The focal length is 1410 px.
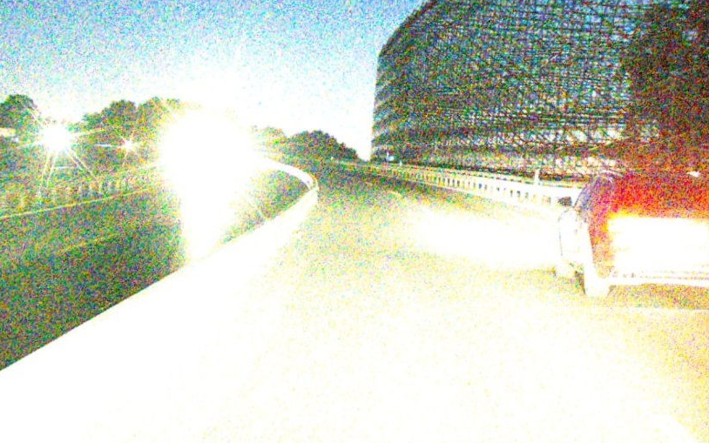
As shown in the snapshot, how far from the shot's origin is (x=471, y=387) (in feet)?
32.3

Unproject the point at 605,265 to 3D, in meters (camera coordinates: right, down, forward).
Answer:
(2.77, 0.47, 15.39)

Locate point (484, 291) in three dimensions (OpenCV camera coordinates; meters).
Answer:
(1.56, 0.80, 16.79)

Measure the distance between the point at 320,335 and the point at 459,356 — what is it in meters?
1.67

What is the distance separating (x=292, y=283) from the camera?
1753 cm

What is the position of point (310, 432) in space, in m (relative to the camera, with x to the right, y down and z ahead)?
(-0.25, 1.15, 8.18)

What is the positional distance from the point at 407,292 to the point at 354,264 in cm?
437

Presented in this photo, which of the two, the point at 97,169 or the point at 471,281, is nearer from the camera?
the point at 471,281

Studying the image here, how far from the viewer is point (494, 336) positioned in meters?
12.5

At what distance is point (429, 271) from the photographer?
63.9ft

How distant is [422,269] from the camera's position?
20006 mm

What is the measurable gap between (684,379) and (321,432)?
3.34 meters

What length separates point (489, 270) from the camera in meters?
20.2

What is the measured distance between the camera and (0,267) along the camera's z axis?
19084 millimetres

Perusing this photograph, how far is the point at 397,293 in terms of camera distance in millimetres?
16371

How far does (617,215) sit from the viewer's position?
15141 millimetres

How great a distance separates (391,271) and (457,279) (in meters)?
1.33

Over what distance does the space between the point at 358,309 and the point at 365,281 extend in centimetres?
308

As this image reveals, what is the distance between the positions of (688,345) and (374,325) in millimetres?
2891
